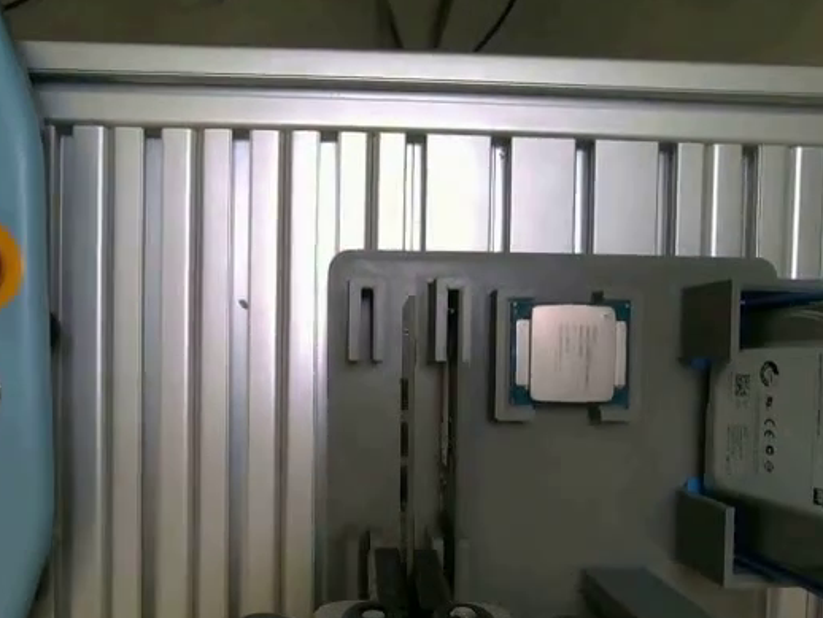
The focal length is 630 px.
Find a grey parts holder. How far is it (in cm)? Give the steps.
Pixel: (556, 494)
Endpoints: (327, 434), (700, 447)
Apparent size = sqrt((700 - 327)^2 + (447 - 434)^2) = 373 px
Real size: about 17.3 cm
Distance = focal length * real size / apparent size = 630 * 17.3 / 373 = 29.2 cm
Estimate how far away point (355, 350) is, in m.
0.263
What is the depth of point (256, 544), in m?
0.291
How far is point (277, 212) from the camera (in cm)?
28.8
